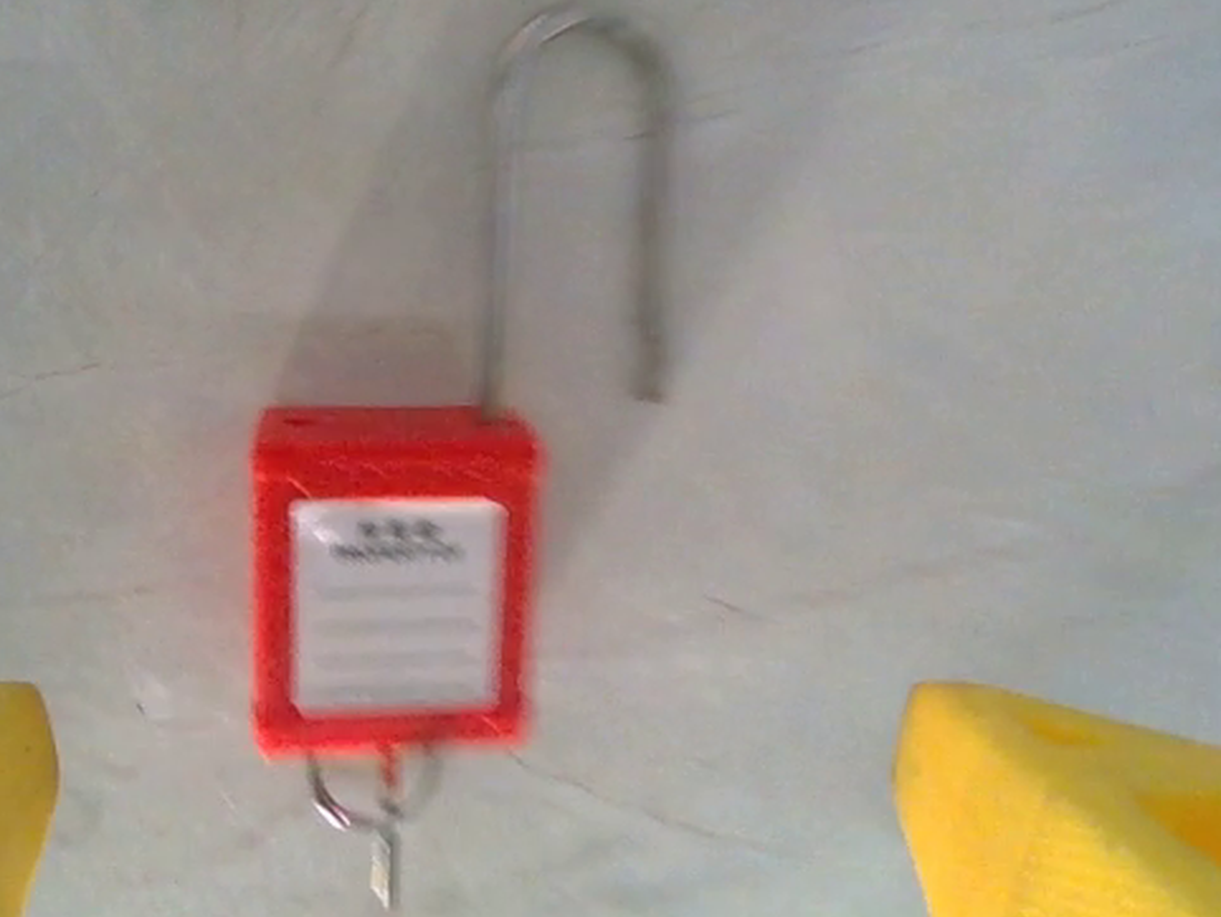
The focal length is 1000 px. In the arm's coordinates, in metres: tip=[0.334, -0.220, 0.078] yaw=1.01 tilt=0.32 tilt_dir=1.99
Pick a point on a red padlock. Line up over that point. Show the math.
Red padlock: at (393, 576)
Spot straight below the gripper: (416, 570)
Offset right in the picture ≈ -0.002 m
Offset up in the picture ≈ 0.000 m
Picture right, in the arm's axes = (cos(yaw), sin(yaw)) = (cos(1.01), sin(1.01)) = (0.532, 0.847)
Picture up, in the arm's axes = (-sin(yaw), cos(yaw)) = (-0.847, 0.532)
Move = offset right × picture right + offset up × picture up = -0.002 × (0.532, 0.847) + 0.000 × (-0.847, 0.532) = (-0.001, -0.002) m
Goal = tip + move = (0.334, -0.220) + (-0.001, -0.002) = (0.333, -0.222) m
Distance to move = √((-0.001)² + (-0.002)²) = 0.002 m
Lined up before moving (within 0.02 m)? 0.002 < 0.02, so yes
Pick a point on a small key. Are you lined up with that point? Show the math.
Small key: at (371, 816)
Spot straight below the gripper: (416, 570)
Offset right in the picture ≈ -0.005 m
Offset up in the picture ≈ -0.053 m
Picture right, in the arm's axes = (cos(yaw), sin(yaw)) = (cos(1.01), sin(1.01)) = (0.532, 0.847)
Picture up, in the arm's axes = (-sin(yaw), cos(yaw)) = (-0.847, 0.532)
Move = offset right × picture right + offset up × picture up = -0.005 × (0.532, 0.847) + (-0.053) × (-0.847, 0.532) = (0.042, -0.032) m
Goal = tip + move = (0.334, -0.220) + (0.042, -0.032) = (0.376, -0.252) m
Distance to move = √(0.042² + (-0.032)²) = 0.053 m
Lined up (within 0.02 m)? 0.053 ≥ 0.02, so no
